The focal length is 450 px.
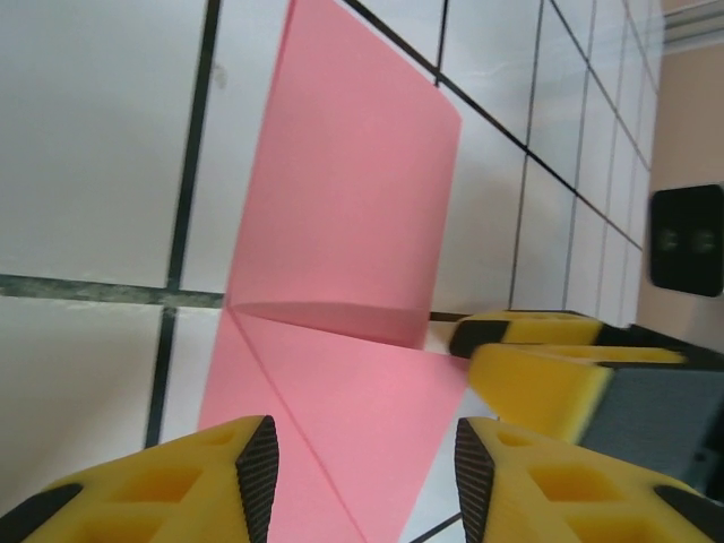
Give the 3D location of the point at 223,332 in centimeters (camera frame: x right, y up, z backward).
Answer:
(-3.6, -1.5, -11.7)

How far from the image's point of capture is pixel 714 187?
0.526ft

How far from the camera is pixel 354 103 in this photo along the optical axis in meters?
0.149

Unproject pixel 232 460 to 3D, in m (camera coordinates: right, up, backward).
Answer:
(-0.020, -0.030, -0.071)

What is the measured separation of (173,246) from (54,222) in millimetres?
25

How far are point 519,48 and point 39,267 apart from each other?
0.250 meters

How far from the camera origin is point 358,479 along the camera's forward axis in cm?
16.3

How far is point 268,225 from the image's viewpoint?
4.97 inches

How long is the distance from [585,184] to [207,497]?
36.7cm

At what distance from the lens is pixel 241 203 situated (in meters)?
0.119

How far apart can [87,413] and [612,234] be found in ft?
1.502

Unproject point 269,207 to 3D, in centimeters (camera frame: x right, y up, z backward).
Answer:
(-2.5, 1.9, -12.6)

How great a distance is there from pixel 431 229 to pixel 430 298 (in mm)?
29

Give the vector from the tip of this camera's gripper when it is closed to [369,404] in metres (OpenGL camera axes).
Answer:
(0.002, -0.014, -0.072)

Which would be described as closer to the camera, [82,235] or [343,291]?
[82,235]

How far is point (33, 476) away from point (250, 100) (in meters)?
0.098

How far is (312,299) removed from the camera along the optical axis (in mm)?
141

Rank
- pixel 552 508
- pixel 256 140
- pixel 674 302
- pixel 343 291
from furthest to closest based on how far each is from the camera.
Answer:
1. pixel 674 302
2. pixel 343 291
3. pixel 256 140
4. pixel 552 508

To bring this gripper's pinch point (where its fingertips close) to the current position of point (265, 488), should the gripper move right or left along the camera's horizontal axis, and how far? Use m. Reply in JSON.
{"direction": "left", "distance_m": 0.020}

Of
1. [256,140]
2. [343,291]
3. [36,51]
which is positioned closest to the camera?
[36,51]

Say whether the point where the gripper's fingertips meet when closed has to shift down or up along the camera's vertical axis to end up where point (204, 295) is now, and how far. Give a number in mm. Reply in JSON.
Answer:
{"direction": "up", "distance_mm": 29}

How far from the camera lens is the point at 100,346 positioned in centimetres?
9.5

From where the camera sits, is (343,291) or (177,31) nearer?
(177,31)

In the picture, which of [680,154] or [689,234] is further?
[680,154]

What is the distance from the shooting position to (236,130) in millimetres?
116

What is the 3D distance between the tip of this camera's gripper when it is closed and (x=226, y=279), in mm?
54

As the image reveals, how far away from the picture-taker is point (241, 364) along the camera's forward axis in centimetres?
12.2
